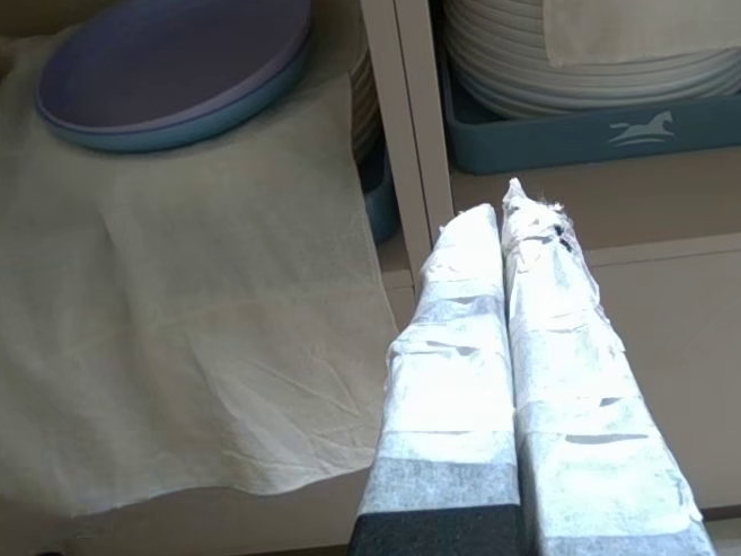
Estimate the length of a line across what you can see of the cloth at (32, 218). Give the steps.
Actual size ~ 35.0 cm
Opposite edges: (13, 46), (65, 513)
Apparent size = sqrt((65 - 13)**2 + (513 - 46)**2) = 470 px
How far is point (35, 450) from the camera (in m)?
0.490
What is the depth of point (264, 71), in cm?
43.9
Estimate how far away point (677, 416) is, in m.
0.556
